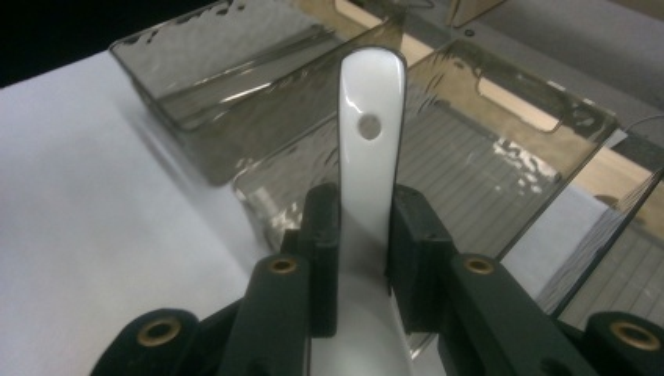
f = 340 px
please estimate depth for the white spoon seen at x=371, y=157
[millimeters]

approximately 88 mm

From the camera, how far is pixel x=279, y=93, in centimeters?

approximately 29.3 cm

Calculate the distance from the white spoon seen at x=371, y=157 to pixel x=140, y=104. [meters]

approximately 0.377 m

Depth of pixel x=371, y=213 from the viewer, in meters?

approximately 0.087 m

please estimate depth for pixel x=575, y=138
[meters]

approximately 0.294 m

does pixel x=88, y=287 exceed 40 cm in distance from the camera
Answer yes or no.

no

